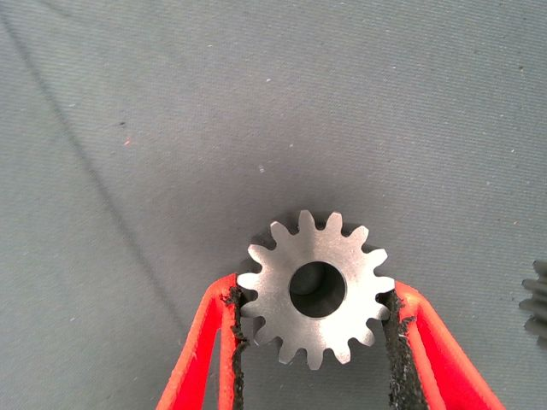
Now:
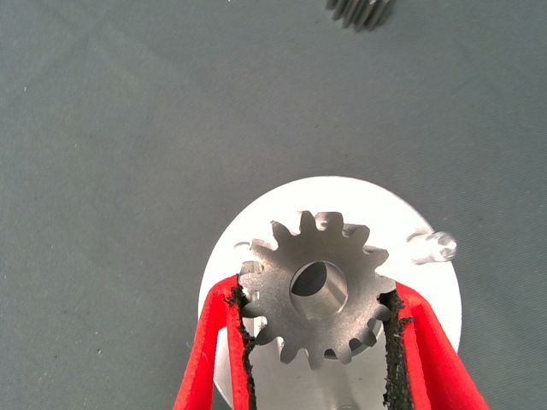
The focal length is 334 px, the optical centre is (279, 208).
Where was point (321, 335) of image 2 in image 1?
moved
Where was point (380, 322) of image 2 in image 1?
on the gripper
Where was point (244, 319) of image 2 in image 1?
on the gripper
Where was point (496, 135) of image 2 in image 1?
out of view
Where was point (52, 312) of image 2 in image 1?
[484, 0]
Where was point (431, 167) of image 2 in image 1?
out of view
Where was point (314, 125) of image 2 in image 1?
out of view
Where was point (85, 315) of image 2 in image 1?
[517, 22]
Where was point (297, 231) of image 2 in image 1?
moved
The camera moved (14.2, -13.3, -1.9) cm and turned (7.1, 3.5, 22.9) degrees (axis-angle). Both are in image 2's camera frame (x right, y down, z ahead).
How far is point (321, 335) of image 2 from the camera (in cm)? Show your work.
In image 1: it moved, so can't triangulate
Estimated depth ≈ 8.4 cm
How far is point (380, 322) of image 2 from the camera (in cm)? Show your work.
In image 1: it moves with the camera, so can't triangulate
Estimated depth ≈ 9.4 cm
